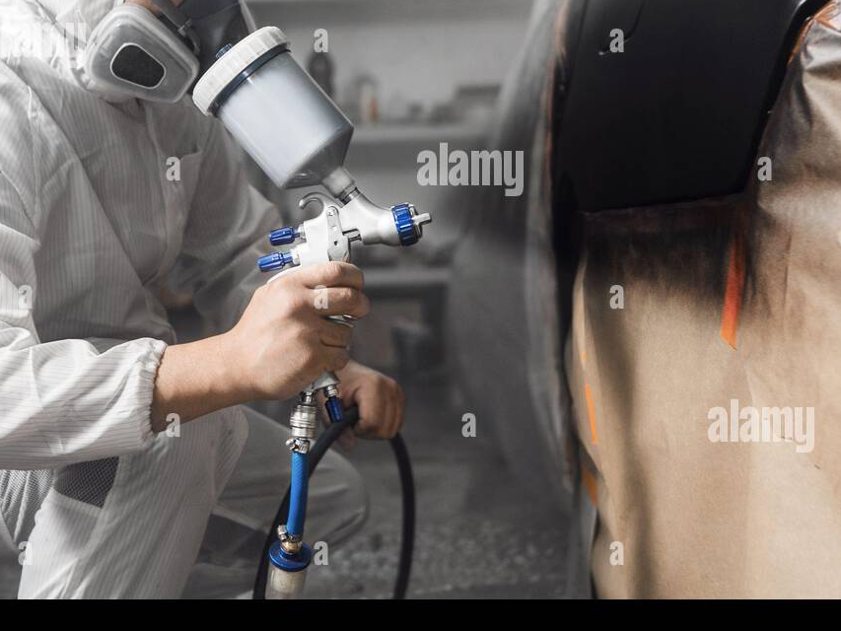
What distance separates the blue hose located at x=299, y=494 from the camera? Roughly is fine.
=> Around 1.3 metres.
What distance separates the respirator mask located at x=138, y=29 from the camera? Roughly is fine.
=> Around 1.3 metres.
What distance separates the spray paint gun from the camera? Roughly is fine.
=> Around 1.3 metres.
